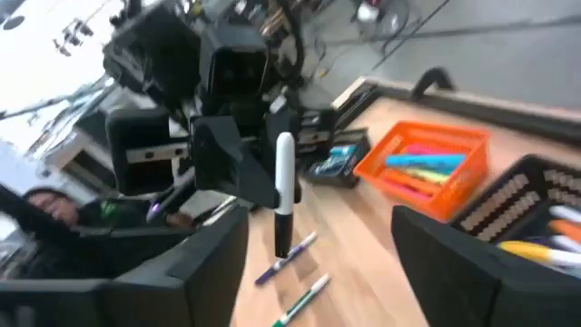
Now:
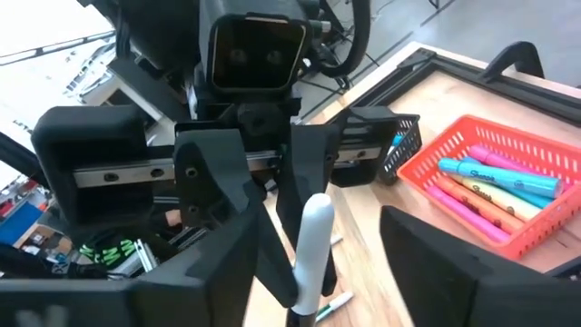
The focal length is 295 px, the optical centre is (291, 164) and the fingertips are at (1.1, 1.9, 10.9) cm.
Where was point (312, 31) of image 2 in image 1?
[272, 56]
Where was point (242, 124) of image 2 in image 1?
[234, 115]
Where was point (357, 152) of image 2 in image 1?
[312, 135]
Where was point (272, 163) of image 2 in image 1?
[255, 144]
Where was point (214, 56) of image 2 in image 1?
[213, 74]
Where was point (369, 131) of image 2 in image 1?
[319, 120]
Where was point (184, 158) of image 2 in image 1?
[199, 136]
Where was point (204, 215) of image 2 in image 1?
[211, 180]
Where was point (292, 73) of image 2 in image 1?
[262, 85]
